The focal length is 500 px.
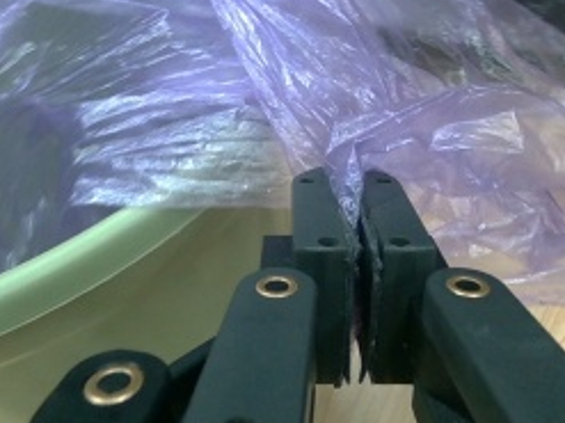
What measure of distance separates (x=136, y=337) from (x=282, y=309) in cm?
8.7

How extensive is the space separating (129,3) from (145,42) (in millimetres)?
20

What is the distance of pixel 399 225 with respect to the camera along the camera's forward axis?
0.288ft

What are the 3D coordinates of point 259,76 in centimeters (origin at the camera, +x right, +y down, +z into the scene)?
(-0.6, -3.7, 13.6)

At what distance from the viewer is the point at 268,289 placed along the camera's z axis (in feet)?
0.243

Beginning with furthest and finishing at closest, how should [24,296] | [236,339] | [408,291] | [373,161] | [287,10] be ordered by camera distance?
[287,10]
[373,161]
[24,296]
[408,291]
[236,339]

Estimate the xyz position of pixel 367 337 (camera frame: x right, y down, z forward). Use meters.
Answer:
(0.015, 0.023, 0.089)

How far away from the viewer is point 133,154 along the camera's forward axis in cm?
11.7

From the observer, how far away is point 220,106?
5.01 inches

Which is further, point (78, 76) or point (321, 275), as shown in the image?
point (78, 76)

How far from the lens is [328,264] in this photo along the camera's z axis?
0.264ft

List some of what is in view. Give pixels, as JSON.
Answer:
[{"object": "purple bag", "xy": [332, 78]}]

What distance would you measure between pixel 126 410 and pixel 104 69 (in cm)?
11.5

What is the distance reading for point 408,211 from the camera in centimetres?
9.3

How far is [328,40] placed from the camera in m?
0.147

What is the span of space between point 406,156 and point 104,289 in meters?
0.086

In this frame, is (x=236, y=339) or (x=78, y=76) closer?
(x=236, y=339)

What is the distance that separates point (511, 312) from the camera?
0.218ft
